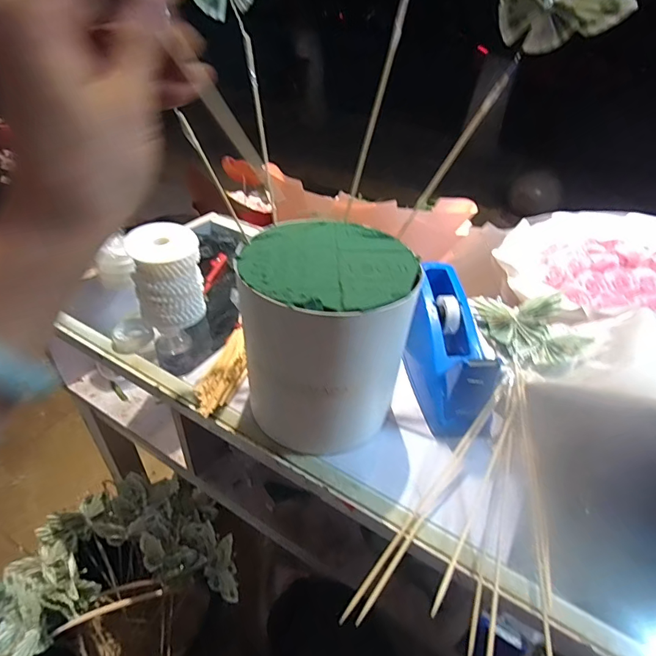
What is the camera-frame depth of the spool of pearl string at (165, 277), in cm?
58.5
